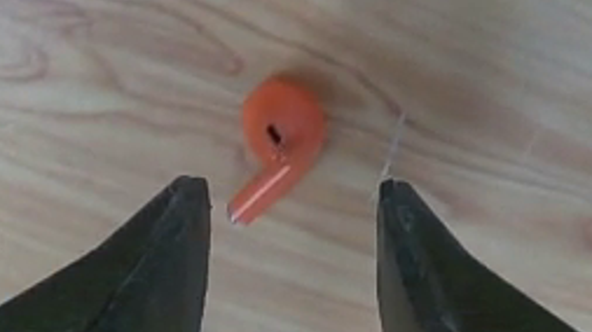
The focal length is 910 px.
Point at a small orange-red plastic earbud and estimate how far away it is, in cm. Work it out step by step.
Pixel: (281, 113)
Endpoints: (250, 149), (317, 158)
Size in the image = √((317 - 250)² + (158 - 149)²) = 68 px
Physical size ≈ 1.3 cm
Distance = focal length · physical size / size in the image = 910 · 1.3 / 68 = 17.4 cm
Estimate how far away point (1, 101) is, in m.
0.179
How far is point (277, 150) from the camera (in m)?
0.173
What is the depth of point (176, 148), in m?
0.182
